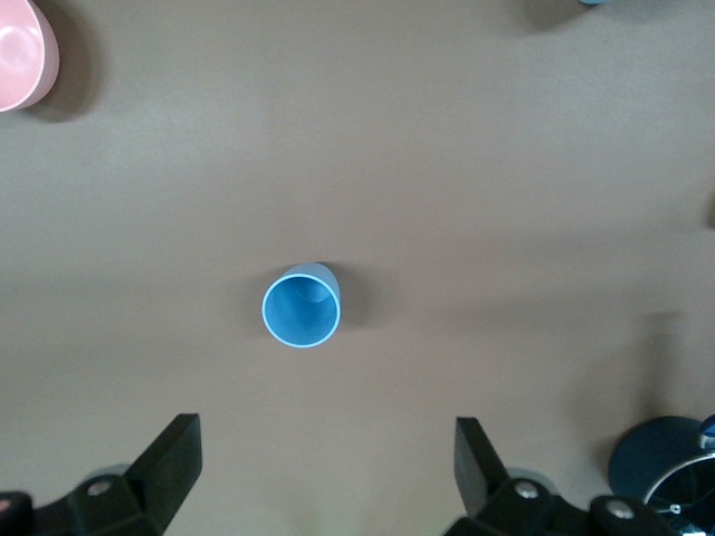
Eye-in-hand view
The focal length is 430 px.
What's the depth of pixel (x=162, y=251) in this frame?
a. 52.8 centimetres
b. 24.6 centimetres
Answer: a.
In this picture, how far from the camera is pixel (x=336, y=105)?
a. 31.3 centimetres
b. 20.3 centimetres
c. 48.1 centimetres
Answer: c.
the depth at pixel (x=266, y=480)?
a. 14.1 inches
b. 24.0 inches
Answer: b.
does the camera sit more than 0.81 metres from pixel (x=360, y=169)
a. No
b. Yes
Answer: a.
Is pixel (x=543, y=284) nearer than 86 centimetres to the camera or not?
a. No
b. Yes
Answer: b.
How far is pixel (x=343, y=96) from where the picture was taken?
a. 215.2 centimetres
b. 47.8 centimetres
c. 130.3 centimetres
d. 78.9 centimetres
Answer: b.
